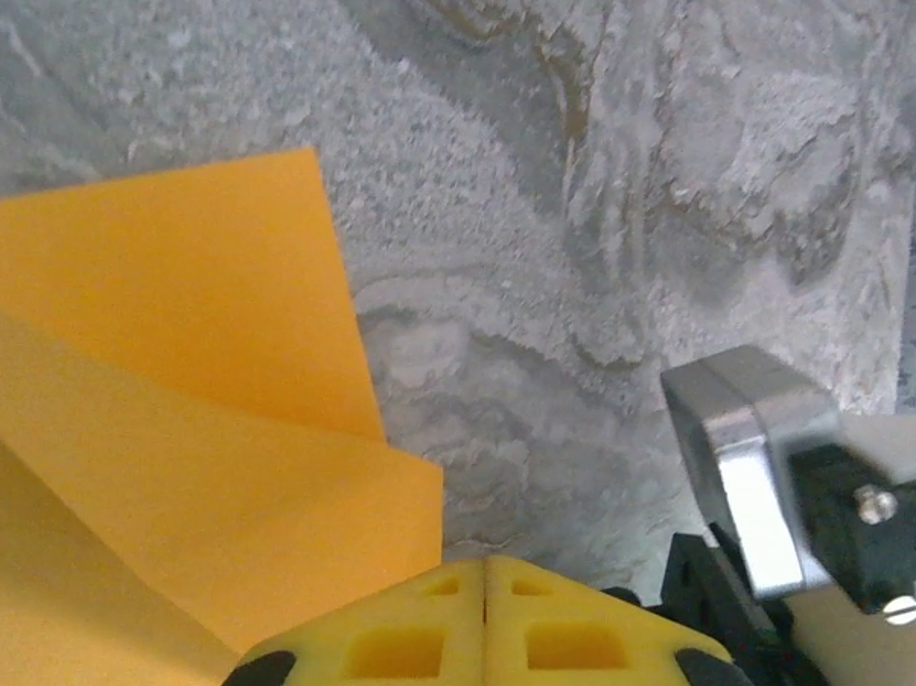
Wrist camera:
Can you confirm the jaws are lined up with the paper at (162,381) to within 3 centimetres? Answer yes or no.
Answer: no
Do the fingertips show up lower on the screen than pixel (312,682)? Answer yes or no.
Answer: no
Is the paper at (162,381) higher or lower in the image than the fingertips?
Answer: higher
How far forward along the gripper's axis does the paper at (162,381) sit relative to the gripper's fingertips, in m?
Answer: 0.023 metres
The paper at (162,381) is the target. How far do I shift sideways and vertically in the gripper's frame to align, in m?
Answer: left: 0.056 metres / up: 0.025 metres
